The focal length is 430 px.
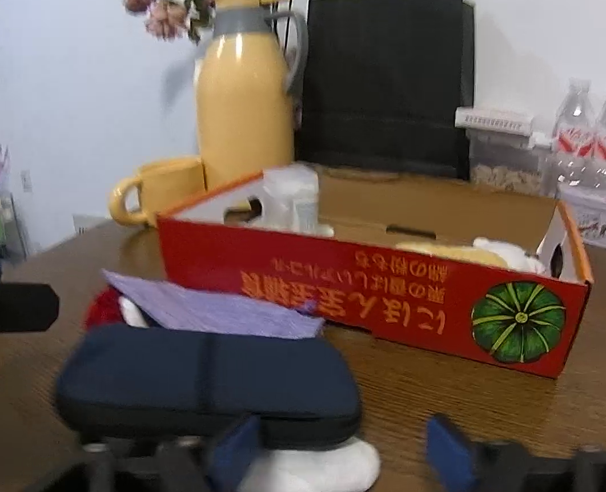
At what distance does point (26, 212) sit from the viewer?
5.013ft

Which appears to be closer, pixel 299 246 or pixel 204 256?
pixel 299 246

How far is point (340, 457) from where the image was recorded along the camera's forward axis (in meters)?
0.171

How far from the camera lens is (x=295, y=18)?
0.513 m

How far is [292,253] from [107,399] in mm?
164

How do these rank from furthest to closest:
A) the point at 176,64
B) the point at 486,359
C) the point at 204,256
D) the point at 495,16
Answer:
the point at 176,64
the point at 495,16
the point at 204,256
the point at 486,359

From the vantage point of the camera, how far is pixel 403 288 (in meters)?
0.260

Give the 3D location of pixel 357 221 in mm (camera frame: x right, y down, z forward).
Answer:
(65, -30, 510)

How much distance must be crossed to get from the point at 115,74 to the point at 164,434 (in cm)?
112.8

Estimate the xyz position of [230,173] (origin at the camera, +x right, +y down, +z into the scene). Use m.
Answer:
(-0.100, -0.101, 0.576)

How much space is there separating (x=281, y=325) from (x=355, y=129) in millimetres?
422

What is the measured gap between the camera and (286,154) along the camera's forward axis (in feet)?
1.976

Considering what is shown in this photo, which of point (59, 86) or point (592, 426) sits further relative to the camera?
point (59, 86)

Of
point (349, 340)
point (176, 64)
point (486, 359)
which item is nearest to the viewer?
point (486, 359)

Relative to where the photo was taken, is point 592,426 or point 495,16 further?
point 495,16

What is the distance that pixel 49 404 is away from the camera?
0.230m

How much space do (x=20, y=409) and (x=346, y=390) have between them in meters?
0.220

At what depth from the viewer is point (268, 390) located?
17.2cm

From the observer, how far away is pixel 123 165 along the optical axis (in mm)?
1102

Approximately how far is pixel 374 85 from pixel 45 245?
4.875ft

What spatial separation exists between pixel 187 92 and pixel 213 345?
856mm

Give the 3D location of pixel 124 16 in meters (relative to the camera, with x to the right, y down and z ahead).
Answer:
(-0.476, -0.625, 0.941)

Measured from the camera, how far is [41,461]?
0.184 meters
